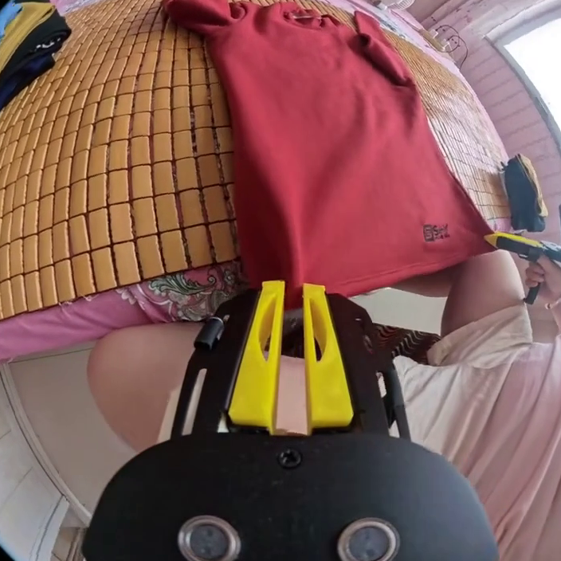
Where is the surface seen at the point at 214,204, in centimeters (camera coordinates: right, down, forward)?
(-7.3, -8.3, 23.4)

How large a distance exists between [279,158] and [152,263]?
18.5 centimetres

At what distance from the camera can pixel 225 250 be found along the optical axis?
23.5 centimetres

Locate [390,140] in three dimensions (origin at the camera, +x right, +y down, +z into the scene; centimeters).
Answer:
(19.4, -25.5, 33.0)

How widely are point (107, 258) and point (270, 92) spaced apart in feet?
1.006

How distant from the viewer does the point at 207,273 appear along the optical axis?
23.4 cm

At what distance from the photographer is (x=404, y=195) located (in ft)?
1.055

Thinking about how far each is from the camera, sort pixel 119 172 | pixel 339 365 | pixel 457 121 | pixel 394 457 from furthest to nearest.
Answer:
pixel 457 121
pixel 119 172
pixel 339 365
pixel 394 457

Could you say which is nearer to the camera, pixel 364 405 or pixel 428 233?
pixel 364 405

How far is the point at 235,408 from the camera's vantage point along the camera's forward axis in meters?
0.063

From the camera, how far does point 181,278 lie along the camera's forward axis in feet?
0.735

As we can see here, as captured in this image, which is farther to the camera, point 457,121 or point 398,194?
point 457,121

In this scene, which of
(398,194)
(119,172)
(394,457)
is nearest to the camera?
(394,457)

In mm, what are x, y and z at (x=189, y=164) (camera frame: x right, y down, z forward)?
(-107, -133, 229)

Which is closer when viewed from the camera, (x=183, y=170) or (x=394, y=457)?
(x=394, y=457)

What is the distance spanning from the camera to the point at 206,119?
0.238m

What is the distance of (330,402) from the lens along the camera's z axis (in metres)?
0.064

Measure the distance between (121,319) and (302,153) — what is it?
0.972 ft

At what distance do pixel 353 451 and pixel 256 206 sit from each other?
0.741 feet

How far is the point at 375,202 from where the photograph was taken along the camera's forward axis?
298 mm

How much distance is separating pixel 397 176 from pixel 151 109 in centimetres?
38.4

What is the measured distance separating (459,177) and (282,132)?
19.48 inches

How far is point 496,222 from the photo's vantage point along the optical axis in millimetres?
507
